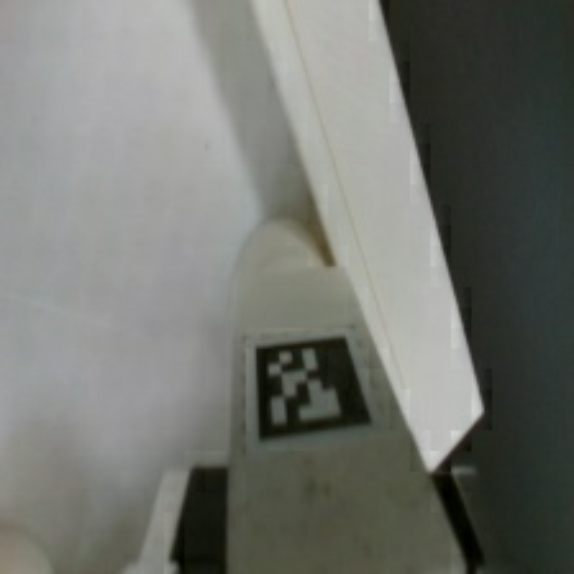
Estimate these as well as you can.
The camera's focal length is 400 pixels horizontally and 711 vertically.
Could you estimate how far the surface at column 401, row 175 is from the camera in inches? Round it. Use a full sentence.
From the lens, the surface at column 401, row 175 is about 4 inches away.
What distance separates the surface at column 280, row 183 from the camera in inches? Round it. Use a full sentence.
The distance between the lens and the surface at column 280, row 183 is 5 inches.
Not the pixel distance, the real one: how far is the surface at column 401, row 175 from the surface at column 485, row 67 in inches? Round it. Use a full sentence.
Taking depth into account, the surface at column 401, row 175 and the surface at column 485, row 67 are 2 inches apart.
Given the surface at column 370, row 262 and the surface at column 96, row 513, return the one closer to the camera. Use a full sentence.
Of the surface at column 370, row 262 and the surface at column 96, row 513, the one in front from the camera's view is the surface at column 370, row 262.
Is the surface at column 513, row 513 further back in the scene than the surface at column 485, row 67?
yep
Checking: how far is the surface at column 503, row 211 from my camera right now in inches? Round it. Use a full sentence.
Relative to the camera, the surface at column 503, row 211 sits at a depth of 6 inches.
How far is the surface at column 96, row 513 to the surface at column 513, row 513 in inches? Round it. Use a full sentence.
The estimated distance from the surface at column 513, row 513 to the surface at column 96, row 513 is 7 inches.
